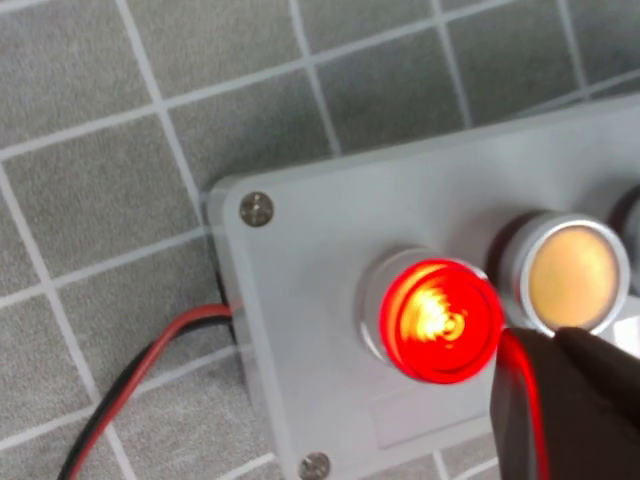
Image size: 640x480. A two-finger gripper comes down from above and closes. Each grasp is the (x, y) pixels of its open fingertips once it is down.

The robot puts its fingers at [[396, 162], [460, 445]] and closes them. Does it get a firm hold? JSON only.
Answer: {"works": true}

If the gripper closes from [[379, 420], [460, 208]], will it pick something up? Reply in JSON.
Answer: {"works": true}

